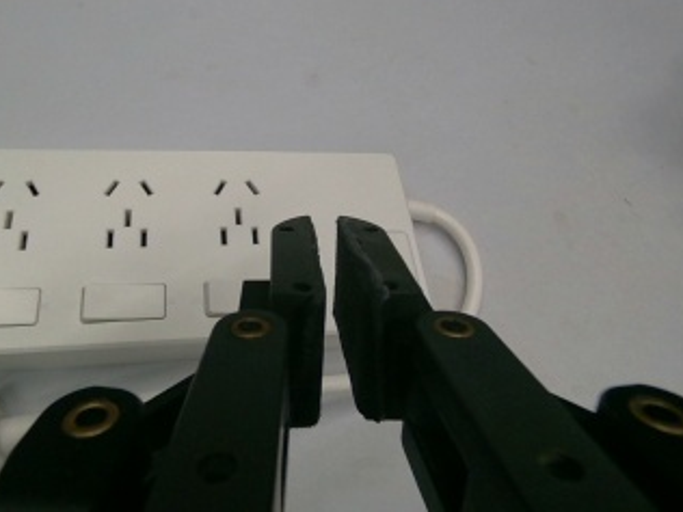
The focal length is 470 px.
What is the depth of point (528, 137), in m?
0.273
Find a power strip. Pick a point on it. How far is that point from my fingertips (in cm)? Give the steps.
Where the fingertips would meet: at (333, 261), depth ≈ 11.2 cm
Power strip: at (48, 258), depth ≈ 17.6 cm
Forward = object depth - fingertip depth = 17.6 - 11.2 = 6.4 cm
Right of the fingertips ≈ -10.1 cm
Down from the fingertips ≈ 0.0 cm
Distance = √(forward² + right² + down²) = √(6.4² + (-10.1)² + 0.0²) = 12.0 cm
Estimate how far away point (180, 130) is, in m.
0.240
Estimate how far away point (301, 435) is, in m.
0.185
